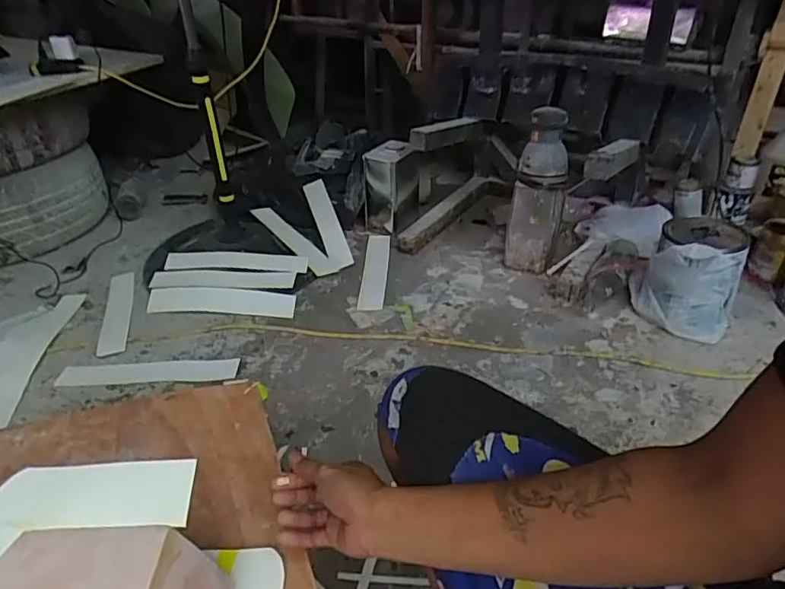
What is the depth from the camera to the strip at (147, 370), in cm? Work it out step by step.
Opposite edges: (58, 376), (238, 369)
Physical size across the line of sight ≈ 37.8 cm
Apparent size = sqrt((238 - 58)^2 + (376 - 369)^2) = 180 px
Focal length ≈ 540 px
Distance from the camera = focal length * physical size / apparent size = 540 * 37.8 / 180 = 113.4 cm
